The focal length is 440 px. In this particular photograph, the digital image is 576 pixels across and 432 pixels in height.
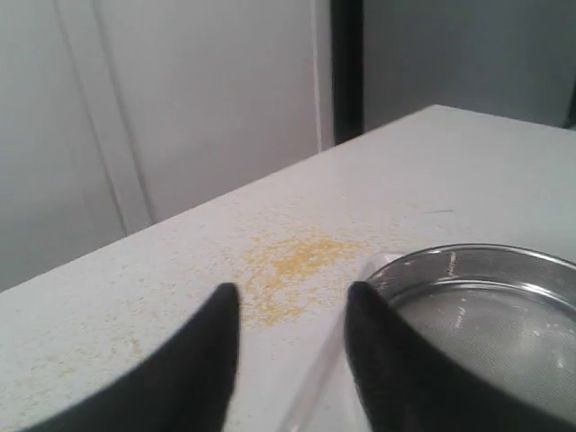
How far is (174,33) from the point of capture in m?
0.99

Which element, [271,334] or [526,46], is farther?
[526,46]

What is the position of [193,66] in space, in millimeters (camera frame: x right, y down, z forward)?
(-219, -305, 1045)

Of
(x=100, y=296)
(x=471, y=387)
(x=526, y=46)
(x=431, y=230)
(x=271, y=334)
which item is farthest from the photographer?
(x=526, y=46)

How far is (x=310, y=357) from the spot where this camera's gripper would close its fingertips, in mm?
292

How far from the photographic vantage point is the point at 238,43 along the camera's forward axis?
1.10m

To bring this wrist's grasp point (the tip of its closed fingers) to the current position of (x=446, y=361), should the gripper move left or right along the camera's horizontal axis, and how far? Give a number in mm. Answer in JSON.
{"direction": "right", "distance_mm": 27}

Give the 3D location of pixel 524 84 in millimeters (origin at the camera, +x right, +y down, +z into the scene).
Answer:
(539, -255, 1017)

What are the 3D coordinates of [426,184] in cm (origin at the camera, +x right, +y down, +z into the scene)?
(20.1, -1.6, 64.2)

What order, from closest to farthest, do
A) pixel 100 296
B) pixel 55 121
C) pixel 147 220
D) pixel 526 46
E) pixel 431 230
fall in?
pixel 100 296 → pixel 431 230 → pixel 55 121 → pixel 526 46 → pixel 147 220

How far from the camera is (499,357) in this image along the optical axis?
1.170 ft

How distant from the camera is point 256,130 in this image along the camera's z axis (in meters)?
1.22

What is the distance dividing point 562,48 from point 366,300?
3.445 ft

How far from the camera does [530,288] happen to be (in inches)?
15.75

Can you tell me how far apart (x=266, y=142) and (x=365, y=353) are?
117.7 cm

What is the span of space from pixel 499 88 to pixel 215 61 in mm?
681

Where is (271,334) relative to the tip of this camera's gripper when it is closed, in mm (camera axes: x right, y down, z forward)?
(-17, 99, 302)

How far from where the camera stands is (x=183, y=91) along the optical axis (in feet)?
3.44

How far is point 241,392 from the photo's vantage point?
367 millimetres

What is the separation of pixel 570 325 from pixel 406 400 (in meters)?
0.38

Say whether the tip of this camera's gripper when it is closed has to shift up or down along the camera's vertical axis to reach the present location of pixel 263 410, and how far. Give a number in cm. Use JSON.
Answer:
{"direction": "down", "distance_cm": 13.6}

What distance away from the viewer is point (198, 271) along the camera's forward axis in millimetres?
525

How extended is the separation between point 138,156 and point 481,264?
2.744ft

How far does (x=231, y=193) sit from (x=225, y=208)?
46 millimetres

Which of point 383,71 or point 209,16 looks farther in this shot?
point 383,71

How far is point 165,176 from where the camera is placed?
1.10 m
